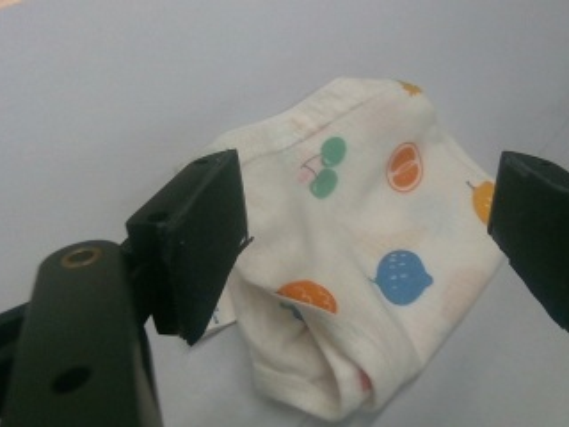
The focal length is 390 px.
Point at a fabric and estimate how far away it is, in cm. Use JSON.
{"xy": [365, 265], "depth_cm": 18.7}
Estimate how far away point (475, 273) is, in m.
0.199
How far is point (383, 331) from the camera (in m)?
0.157
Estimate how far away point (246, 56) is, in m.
0.254
